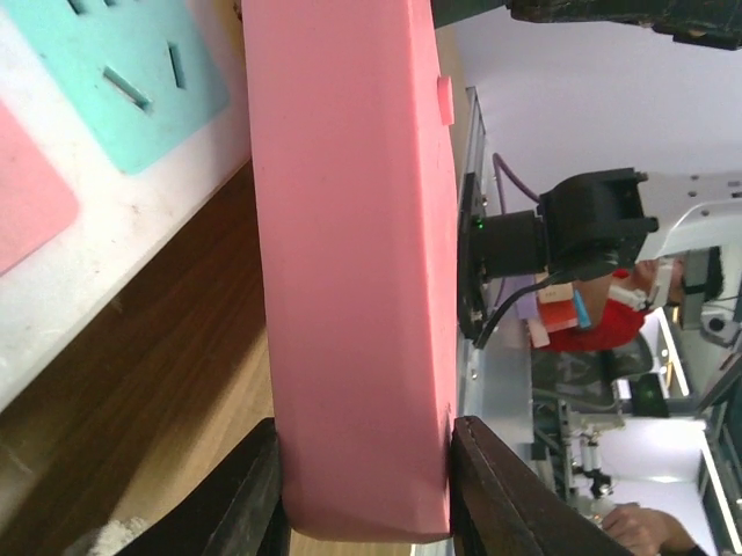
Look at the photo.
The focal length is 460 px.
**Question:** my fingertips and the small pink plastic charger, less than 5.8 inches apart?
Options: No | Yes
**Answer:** Yes

